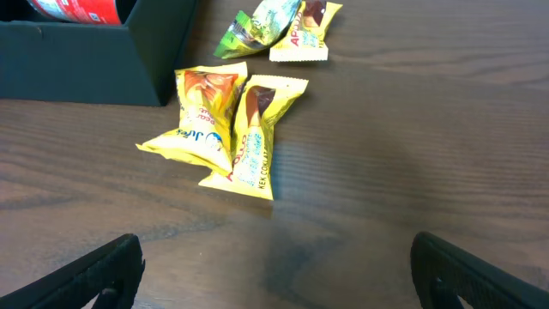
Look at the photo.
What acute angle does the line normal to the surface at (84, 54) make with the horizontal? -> 1 degree
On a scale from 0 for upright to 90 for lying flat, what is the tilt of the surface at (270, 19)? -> 68 degrees
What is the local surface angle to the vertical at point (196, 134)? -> 85 degrees
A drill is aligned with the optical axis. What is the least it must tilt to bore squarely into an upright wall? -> 59 degrees
